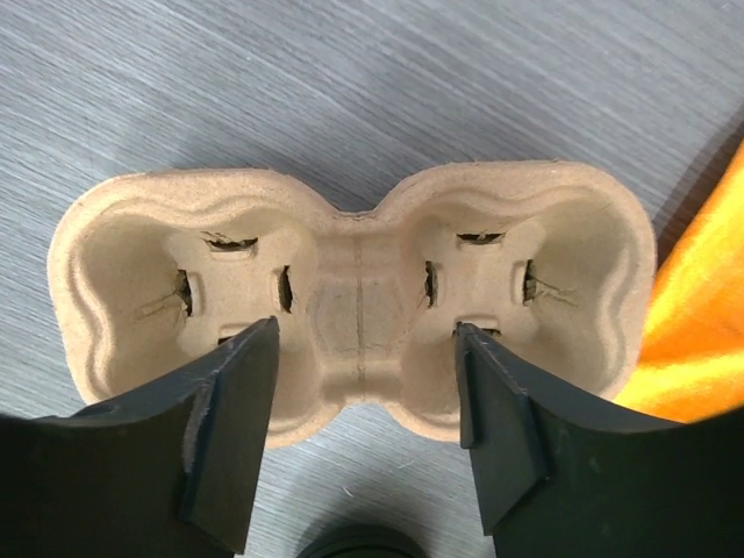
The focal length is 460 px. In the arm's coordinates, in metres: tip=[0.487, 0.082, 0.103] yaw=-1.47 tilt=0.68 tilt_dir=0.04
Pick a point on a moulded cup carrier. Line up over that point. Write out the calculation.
Moulded cup carrier: at (355, 279)
Spot straight below the gripper: (364, 322)
Error right in the image ≈ -0.003 m
Error up in the image ≈ 0.015 m
Image right, in the arm's axes = (cos(yaw), sin(yaw)) = (cos(-1.47), sin(-1.47)) = (0.101, -0.995)
Image up, in the arm's axes = (-sin(yaw), cos(yaw)) = (0.995, 0.101)
Move = error right * image right + error up * image up = -0.003 * (0.101, -0.995) + 0.015 * (0.995, 0.101) = (0.015, 0.005) m
New position = tip + move = (0.487, 0.082) + (0.015, 0.005) = (0.502, 0.087) m
Length of the move = sqrt(0.015^2 + 0.005^2) = 0.016 m
Already lined up (within 0.02 m)? 0.016 < 0.02, so yes
